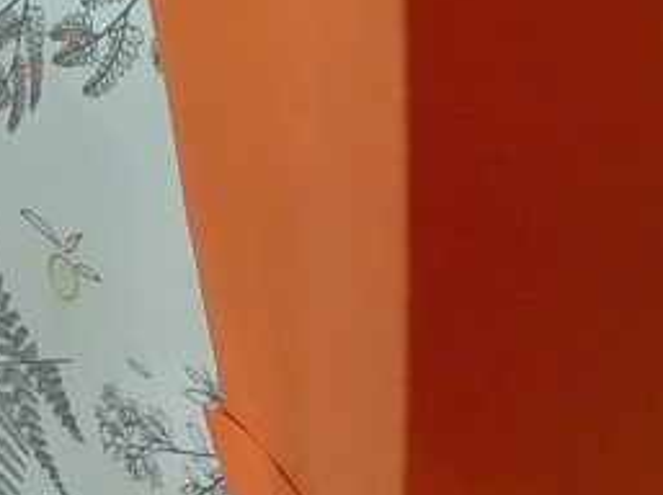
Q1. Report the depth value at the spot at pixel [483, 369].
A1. 9 cm

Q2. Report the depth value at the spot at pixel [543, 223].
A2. 8 cm

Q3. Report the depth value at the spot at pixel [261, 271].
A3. 12 cm

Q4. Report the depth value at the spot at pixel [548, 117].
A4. 8 cm

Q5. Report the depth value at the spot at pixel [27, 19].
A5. 15 cm

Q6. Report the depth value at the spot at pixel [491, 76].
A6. 8 cm

